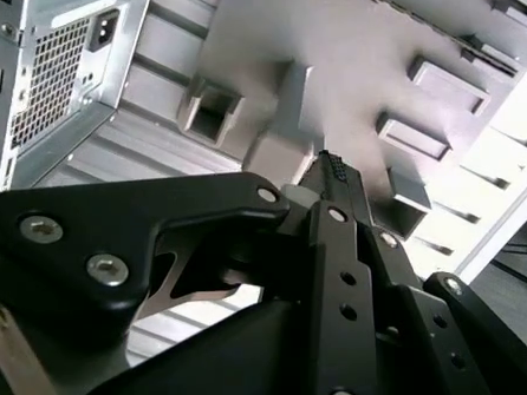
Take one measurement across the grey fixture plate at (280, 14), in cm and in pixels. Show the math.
Physical size ≈ 21.9 cm
Edge pixels: (219, 5), (506, 97)
Size in pixels = √((506 − 219)² + (97 − 5)²) = 301 px
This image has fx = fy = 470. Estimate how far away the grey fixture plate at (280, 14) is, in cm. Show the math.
Distance = focal length × physical size / size in pixels = 470 × 21.9 / 301 = 34.2 cm
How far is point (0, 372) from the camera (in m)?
0.085
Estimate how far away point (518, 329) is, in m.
1.568
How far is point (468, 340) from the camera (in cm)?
10.8
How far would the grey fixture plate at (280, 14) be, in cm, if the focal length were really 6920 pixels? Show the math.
Distance = focal length × physical size / size in pixels = 6920 × 21.9 / 301 = 503.5 cm
